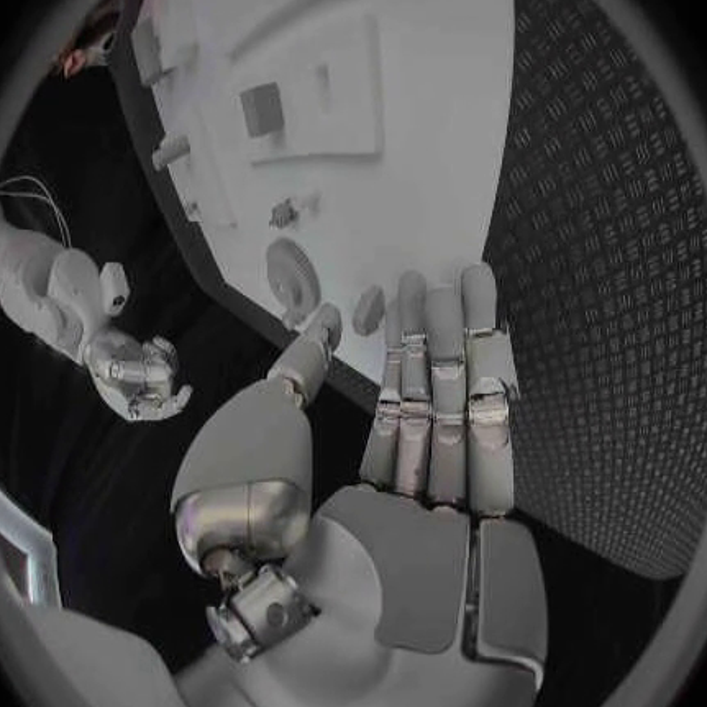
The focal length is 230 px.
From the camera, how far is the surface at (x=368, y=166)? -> 0.095 metres
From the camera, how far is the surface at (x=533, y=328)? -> 0.092 metres
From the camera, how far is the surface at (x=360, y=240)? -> 0.127 metres
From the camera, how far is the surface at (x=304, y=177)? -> 0.120 metres
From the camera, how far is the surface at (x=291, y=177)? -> 0.125 metres
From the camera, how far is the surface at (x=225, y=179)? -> 0.165 metres
